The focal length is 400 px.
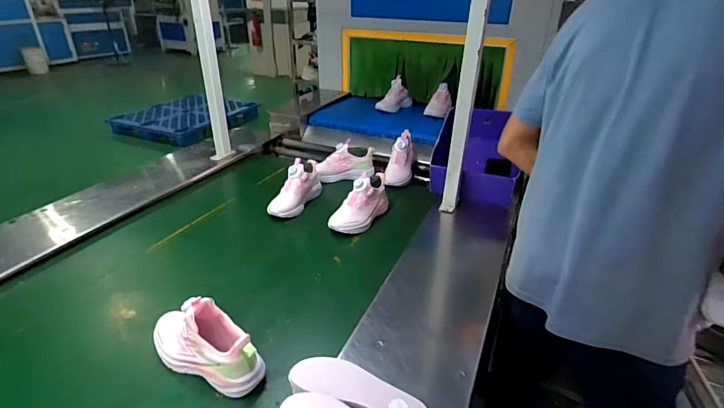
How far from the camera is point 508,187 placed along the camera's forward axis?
1157mm

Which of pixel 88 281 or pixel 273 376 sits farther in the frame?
pixel 88 281

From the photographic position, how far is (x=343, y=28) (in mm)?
1843

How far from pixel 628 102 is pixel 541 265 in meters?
0.320

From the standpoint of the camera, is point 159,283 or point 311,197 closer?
point 159,283

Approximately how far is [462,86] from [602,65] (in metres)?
0.435

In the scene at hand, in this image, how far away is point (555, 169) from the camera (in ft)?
2.321

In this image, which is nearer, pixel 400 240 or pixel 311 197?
pixel 400 240

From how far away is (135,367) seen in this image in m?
0.741

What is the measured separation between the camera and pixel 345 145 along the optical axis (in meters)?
1.387

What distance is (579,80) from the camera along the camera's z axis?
65.4cm

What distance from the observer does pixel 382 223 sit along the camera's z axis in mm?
1162

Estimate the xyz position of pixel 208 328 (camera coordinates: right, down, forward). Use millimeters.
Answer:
(-258, 210, 678)

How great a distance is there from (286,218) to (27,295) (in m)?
0.616

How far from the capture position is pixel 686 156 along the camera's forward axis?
1.779 ft

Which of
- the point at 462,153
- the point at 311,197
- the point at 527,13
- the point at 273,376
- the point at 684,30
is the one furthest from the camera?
the point at 527,13

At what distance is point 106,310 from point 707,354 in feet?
5.440

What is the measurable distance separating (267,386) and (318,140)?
1.166 metres

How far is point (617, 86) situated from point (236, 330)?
72.3cm

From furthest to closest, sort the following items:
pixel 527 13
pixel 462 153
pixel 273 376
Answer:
pixel 527 13
pixel 462 153
pixel 273 376

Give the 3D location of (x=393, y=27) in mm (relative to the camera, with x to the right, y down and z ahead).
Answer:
(138, -775, 1767)

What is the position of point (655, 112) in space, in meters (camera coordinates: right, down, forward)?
(0.417, -0.130, 0.572)

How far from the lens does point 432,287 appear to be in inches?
44.64
